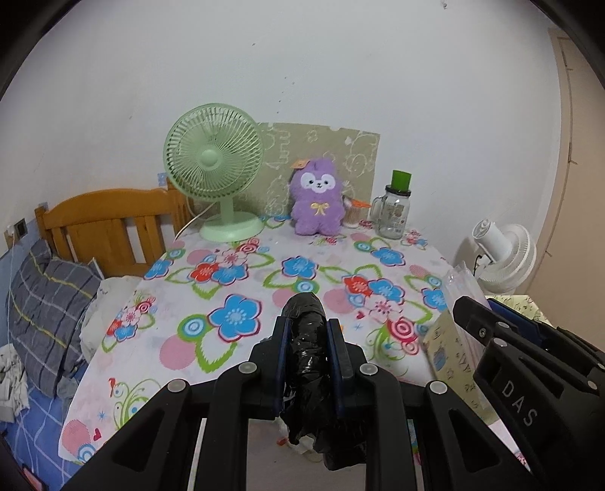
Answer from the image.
Comparing point x=358, y=105 with point x=372, y=384, the object at greater depth is point x=358, y=105.
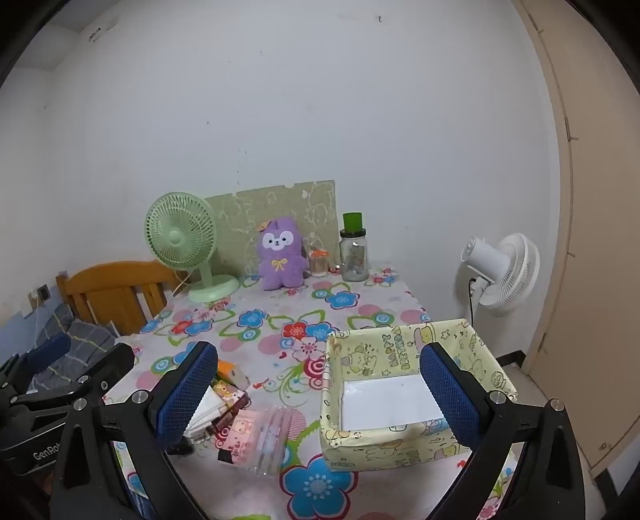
Comparing point x=321, y=366 with point x=201, y=203, the object at greater depth is point x=201, y=203.
